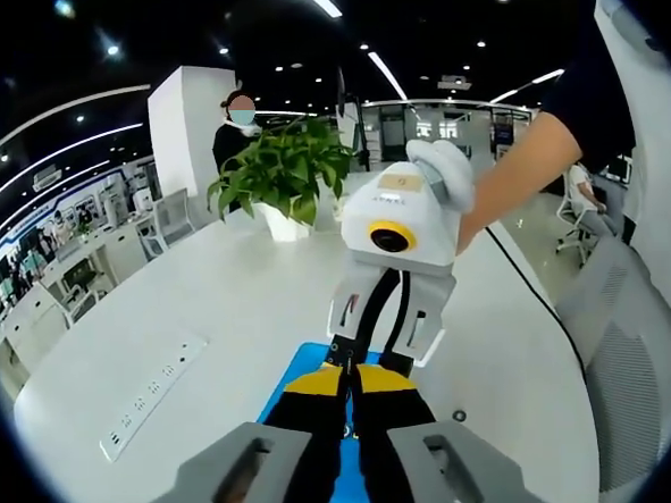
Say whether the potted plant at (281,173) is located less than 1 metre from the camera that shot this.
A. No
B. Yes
B. Yes
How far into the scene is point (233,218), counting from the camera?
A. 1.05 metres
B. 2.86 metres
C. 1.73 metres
A. 1.05 metres
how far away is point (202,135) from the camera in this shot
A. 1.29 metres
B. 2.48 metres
B. 2.48 metres
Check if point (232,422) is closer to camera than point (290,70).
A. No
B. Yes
B. Yes
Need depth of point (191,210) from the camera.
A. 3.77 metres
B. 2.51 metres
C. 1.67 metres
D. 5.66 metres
B. 2.51 metres
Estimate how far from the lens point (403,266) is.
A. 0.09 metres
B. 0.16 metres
B. 0.16 metres
